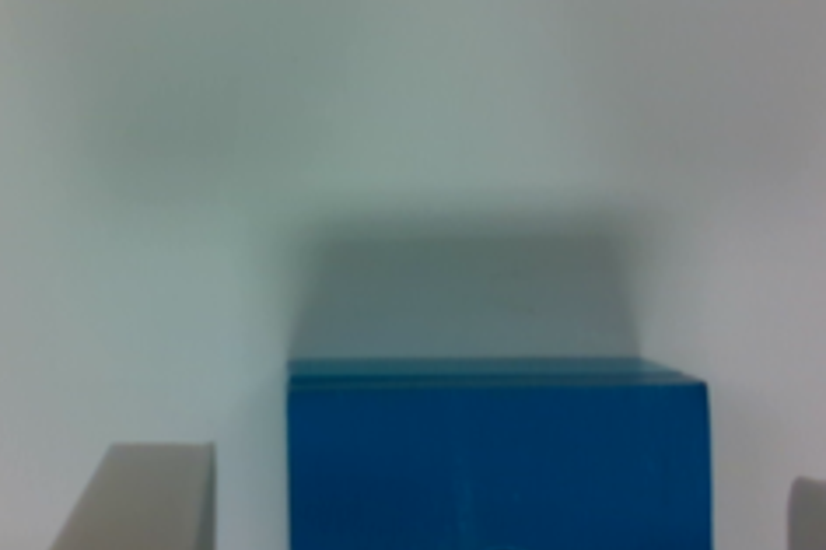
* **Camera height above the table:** 7.9 inches
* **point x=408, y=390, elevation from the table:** 1.1 inches
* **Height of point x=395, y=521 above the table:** 1.2 inches
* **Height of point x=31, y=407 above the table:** 0.0 inches
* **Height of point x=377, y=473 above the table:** 1.1 inches
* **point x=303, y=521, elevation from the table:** 1.1 inches
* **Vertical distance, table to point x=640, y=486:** 1.1 inches
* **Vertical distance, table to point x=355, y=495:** 1.1 inches
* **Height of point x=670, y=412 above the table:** 1.1 inches
